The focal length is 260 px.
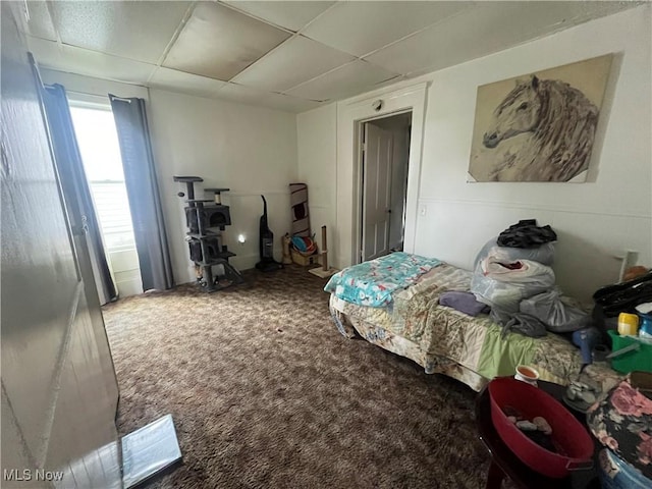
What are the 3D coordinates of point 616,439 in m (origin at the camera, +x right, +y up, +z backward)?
(0.70, -0.47, -0.62)

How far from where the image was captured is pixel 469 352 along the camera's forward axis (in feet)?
5.33

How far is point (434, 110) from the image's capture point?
270cm

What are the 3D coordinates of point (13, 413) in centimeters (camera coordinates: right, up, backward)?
(-40, -22, -33)

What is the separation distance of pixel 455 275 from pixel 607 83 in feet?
5.57

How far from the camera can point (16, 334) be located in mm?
390

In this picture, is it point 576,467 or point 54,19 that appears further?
point 54,19

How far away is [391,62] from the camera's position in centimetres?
241

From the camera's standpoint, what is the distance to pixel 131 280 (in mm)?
3232

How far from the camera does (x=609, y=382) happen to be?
98cm

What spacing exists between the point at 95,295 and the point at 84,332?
0.70 metres

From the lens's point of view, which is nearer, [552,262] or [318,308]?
[552,262]

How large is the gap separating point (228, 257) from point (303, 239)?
4.04 ft

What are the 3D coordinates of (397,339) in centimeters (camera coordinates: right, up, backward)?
(55, -73, -198)

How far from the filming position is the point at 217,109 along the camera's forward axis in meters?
3.53

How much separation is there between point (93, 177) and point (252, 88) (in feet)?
6.71

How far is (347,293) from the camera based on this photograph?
2246mm

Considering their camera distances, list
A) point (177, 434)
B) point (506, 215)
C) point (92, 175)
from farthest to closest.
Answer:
1. point (92, 175)
2. point (506, 215)
3. point (177, 434)

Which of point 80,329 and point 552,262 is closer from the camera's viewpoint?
point 80,329

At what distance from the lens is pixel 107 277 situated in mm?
2980

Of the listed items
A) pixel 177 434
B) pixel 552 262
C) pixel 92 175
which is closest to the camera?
pixel 177 434

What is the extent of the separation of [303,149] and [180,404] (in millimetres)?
3819

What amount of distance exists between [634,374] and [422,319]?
3.76ft
